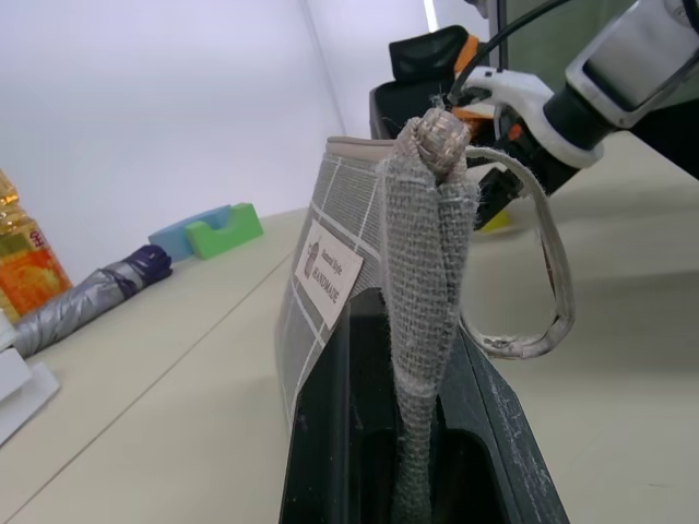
Q: Distance from camera: which is greater, pixel (346, 272) or pixel (22, 474)?
A: Pixel (22, 474).
Q: How far away does pixel (141, 435) sit from the point where this was shot in centimetres? Roughly is fine.
A: 24 centimeters.
Q: Tell me the distance between the camera and pixel (410, 325). In centimetres, please. Roughly is fine.
A: 6 centimeters.
Q: Which is nearer to the camera, would you say: pixel (115, 265) or pixel (673, 51)?
A: Pixel (673, 51).
Q: At what distance from the camera does pixel (18, 371) appear in centimetres? Roughly is fine.
A: 30 centimeters.
Q: Kindly provide the distance between pixel (141, 435) and pixel (410, 325). In centimetres, please. Roughly is fine.
A: 24 centimeters.
Q: Checking: how far is pixel (115, 265) from pixel (673, 51) in centimetres? Roughly is fine.
A: 56 centimeters.
Q: In the actual world, pixel (18, 371) is how far from pixel (22, 474) in centimetres? Roughly is fine.
A: 8 centimeters.
